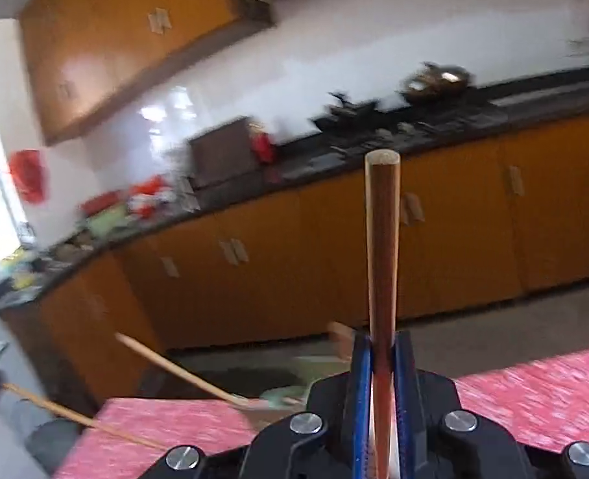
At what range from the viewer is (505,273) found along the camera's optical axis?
136.3 centimetres

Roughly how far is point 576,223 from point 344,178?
0.881m

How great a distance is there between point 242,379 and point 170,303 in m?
0.542

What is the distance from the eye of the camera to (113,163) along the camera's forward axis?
250.1cm

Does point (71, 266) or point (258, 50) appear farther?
point (258, 50)

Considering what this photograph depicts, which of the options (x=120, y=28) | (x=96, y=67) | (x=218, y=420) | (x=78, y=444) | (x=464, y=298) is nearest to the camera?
(x=218, y=420)

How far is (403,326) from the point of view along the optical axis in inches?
63.66

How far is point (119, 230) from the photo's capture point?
2.151m

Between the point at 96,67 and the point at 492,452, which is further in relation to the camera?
the point at 96,67

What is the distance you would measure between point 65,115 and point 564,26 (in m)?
2.695

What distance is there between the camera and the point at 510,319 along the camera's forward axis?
136.8cm

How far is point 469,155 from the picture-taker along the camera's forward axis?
48.89 inches

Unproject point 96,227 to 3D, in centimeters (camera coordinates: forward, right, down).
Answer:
(227.2, -124.3, -7.5)

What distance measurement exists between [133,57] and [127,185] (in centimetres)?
98.0

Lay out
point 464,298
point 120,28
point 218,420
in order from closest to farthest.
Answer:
point 218,420 < point 464,298 < point 120,28

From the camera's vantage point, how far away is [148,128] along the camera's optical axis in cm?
230.2

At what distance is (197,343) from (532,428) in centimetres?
190.5

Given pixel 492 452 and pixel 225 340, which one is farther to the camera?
pixel 225 340

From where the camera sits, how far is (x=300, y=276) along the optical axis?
165.1 cm

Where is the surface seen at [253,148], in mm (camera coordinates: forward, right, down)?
(2039, -223, -463)

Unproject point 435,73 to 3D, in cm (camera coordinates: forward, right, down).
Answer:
(134.8, 50.6, -63.4)

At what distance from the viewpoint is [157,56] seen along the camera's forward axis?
1696 millimetres

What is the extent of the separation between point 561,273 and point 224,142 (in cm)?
173.4
